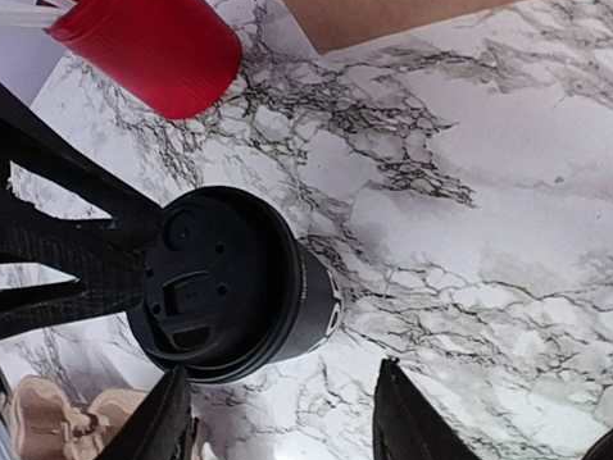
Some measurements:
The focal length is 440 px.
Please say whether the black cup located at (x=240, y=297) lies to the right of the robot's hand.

Nope

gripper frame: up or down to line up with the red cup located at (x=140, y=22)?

To aim directly at the red cup located at (x=140, y=22), the end effector must shift, in its own frame, up.

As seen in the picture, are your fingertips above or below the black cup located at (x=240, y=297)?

The fingertips appear below the black cup located at (x=240, y=297) in the picture.

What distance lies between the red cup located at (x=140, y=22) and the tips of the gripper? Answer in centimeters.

It measures 26.9 cm.

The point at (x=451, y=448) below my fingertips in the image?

Yep.

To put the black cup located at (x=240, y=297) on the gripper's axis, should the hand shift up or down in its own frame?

To aim directly at the black cup located at (x=240, y=297), the end effector must shift, in its own frame, down.

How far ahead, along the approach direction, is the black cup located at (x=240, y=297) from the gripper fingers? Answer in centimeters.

The black cup located at (x=240, y=297) is 6.3 cm ahead.

